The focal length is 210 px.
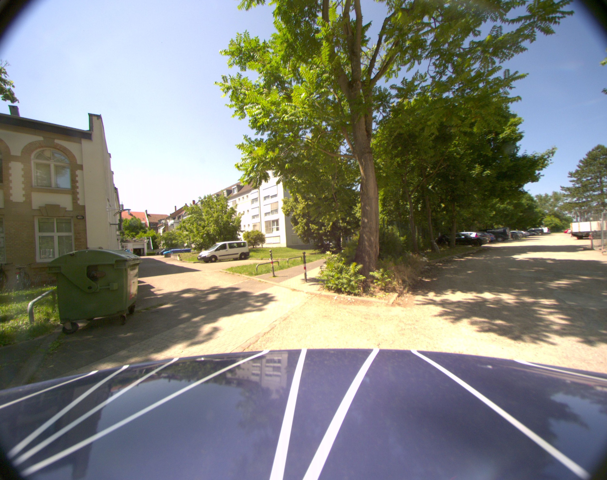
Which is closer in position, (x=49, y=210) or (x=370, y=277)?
(x=370, y=277)

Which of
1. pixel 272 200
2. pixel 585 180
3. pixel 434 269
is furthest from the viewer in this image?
pixel 585 180

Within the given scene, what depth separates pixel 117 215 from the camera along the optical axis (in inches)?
570

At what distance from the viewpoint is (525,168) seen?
1432cm

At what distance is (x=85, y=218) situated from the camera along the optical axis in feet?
36.6

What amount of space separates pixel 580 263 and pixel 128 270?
15732 mm

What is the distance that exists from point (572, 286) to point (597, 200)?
5977 centimetres

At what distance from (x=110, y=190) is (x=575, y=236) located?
47.5 meters

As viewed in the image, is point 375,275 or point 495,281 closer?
point 375,275

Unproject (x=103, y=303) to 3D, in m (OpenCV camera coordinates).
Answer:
(-3.60, 1.09, 3.81)

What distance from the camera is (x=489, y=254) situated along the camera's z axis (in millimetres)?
14126

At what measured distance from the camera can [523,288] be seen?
5821 millimetres

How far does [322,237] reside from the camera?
2403 cm

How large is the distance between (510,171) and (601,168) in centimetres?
5244

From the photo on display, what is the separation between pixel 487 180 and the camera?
13202 millimetres

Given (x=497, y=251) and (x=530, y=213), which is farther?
(x=530, y=213)

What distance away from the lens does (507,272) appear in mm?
7881

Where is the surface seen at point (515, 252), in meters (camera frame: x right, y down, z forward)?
(14.25, 0.65, 14.40)

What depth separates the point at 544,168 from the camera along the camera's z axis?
1483 centimetres

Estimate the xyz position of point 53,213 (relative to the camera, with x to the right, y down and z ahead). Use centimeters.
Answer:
(-1236, -140, 1047)

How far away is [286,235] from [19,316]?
32827 mm

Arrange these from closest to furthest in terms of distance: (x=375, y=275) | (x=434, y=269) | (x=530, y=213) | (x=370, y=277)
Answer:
(x=370, y=277) → (x=375, y=275) → (x=434, y=269) → (x=530, y=213)

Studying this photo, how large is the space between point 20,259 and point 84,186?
422cm
